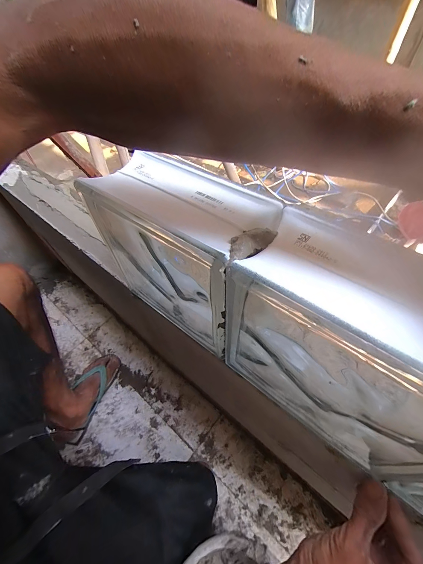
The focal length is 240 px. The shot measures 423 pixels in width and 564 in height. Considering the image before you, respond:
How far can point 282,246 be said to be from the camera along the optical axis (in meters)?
0.187

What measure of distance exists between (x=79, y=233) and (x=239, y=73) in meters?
0.458

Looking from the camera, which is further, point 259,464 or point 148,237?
point 259,464

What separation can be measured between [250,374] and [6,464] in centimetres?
38.1

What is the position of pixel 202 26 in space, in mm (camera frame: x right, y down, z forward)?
(-4, -104, 99)

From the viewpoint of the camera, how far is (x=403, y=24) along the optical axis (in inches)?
51.32

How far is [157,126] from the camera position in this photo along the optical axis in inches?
5.56

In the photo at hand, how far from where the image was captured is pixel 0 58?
0.118 meters

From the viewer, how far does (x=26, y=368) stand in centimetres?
43.2

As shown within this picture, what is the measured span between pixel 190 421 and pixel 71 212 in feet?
1.993

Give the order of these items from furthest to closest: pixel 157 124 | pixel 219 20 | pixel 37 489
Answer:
1. pixel 37 489
2. pixel 157 124
3. pixel 219 20

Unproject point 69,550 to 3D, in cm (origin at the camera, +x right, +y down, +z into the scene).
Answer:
(-20.6, 39.1, 35.4)

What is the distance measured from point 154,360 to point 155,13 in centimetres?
79.2

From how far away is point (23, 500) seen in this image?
0.346 metres

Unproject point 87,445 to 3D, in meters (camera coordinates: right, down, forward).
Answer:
(-0.331, 0.436, 0.650)

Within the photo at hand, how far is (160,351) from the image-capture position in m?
0.722

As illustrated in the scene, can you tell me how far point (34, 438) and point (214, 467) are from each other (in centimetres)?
42.5

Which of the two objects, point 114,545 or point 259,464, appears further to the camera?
point 259,464

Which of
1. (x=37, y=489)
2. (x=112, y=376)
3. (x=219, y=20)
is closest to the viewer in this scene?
(x=219, y=20)

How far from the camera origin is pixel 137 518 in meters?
0.409

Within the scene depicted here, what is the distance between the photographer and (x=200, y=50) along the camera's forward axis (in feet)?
0.344

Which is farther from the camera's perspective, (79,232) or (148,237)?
(79,232)

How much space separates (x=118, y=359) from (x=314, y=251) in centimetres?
76.6
